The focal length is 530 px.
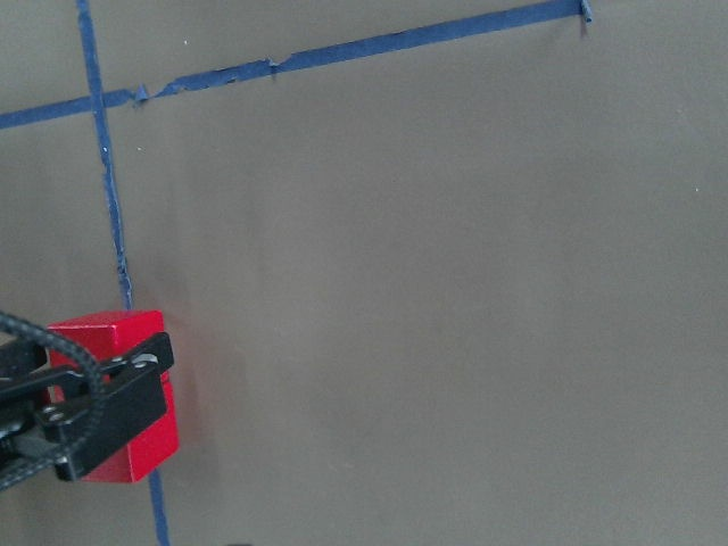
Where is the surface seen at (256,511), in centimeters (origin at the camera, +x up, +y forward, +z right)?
(-16.4, 35.8, -7.4)

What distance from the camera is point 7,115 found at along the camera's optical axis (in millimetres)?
369

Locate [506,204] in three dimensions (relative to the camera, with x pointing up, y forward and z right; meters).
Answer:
(0.039, 0.303, 0.081)

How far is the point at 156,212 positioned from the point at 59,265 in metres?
0.087

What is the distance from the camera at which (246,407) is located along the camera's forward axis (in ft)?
1.155

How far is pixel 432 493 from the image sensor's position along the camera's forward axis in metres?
0.330

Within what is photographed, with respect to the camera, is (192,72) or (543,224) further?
(192,72)

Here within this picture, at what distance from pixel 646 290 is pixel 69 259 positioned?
0.373 metres

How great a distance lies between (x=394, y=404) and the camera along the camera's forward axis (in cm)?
33.0

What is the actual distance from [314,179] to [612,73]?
7.00 inches

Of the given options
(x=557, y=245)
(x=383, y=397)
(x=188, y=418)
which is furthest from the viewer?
(x=188, y=418)

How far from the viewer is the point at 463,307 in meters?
0.315

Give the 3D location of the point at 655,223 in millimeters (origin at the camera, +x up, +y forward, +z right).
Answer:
(26, 288, 159)

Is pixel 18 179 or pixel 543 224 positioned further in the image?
pixel 18 179

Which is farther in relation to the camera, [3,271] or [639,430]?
[3,271]

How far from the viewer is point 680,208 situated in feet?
0.933

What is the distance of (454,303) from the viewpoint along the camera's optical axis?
0.315 metres

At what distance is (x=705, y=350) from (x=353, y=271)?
0.203 m

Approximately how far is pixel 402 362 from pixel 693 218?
0.181 meters

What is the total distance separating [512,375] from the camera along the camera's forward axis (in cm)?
31.2

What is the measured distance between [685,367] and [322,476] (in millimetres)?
228

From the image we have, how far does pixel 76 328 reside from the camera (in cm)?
31.4

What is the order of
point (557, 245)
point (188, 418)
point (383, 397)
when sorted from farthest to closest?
point (188, 418) > point (383, 397) > point (557, 245)
